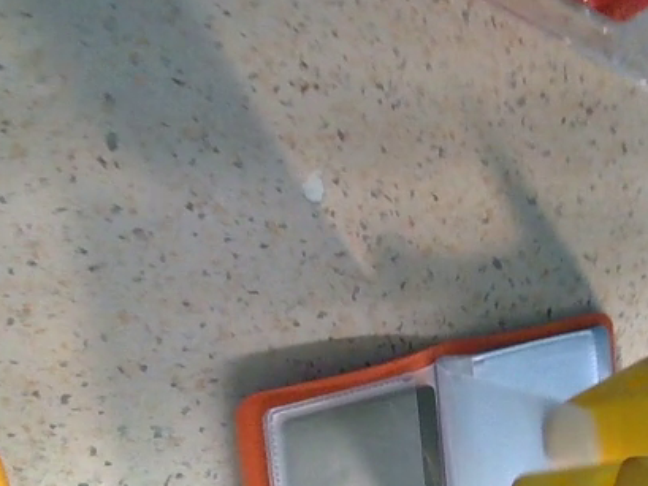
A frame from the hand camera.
Find the distance between the spot at pixel [544, 3] and the camera.
22 cm
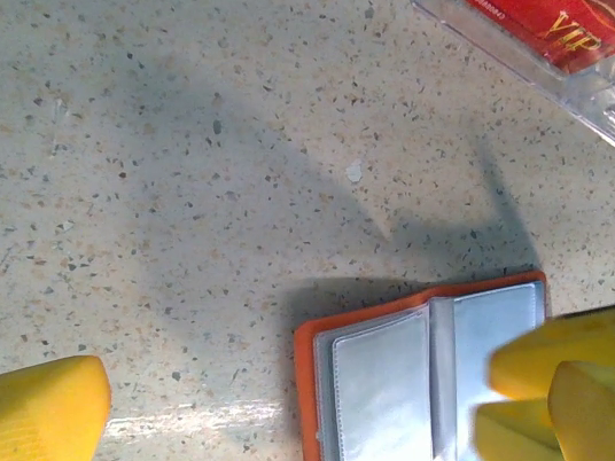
Find the distance between the spot at pixel [508, 351] and the camera.
17 cm
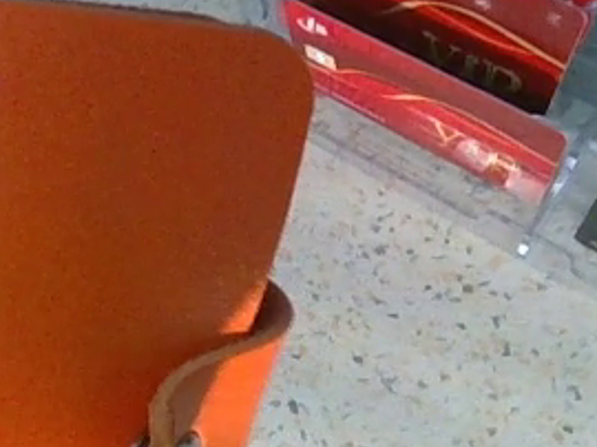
Find the distance between the spot at pixel [93, 337] and the camera.
8 cm
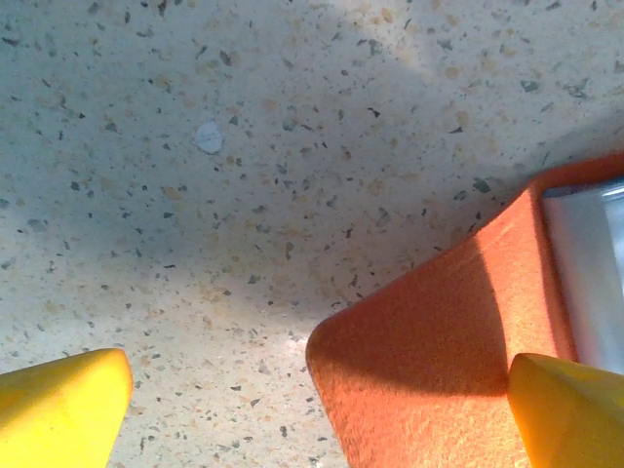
Find the distance between the spot at pixel [232, 395] and the camera.
12 cm
